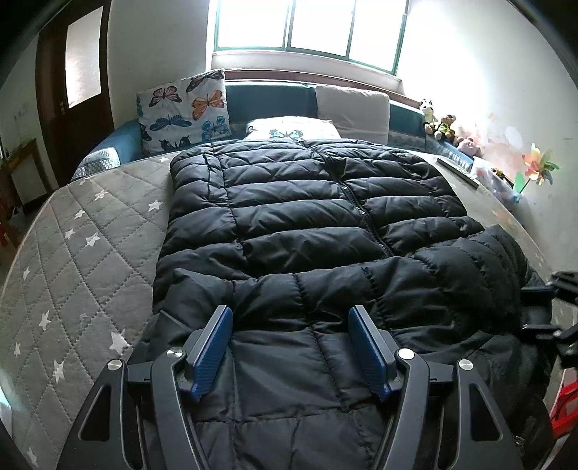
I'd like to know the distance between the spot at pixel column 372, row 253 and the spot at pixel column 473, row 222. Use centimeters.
22.8 cm
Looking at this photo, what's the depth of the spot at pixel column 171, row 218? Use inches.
8.1 in
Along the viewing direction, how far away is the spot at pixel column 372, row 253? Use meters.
0.204 m
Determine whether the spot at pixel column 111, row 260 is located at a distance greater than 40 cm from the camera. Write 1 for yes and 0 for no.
0
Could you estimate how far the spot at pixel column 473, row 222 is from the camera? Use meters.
0.263 m
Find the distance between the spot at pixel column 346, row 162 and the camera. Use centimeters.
32.2 cm
